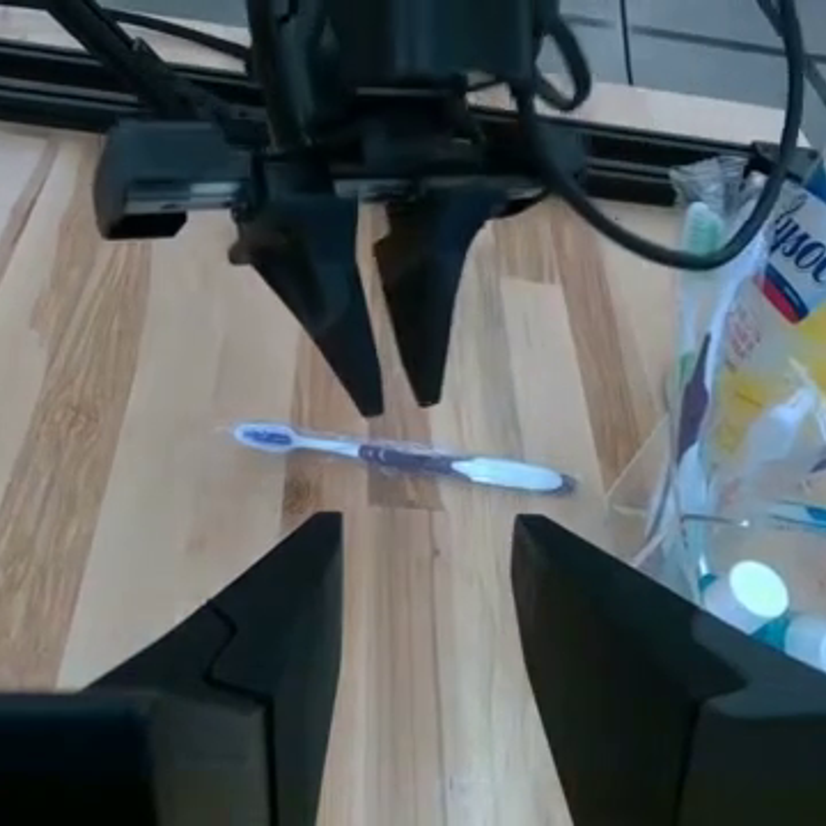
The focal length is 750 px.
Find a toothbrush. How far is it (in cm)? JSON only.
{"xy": [274, 437], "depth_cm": 39.5}
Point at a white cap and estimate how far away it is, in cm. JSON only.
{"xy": [749, 597], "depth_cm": 27.2}
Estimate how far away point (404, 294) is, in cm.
28.7
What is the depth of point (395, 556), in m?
0.369
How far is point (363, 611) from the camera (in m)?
0.350
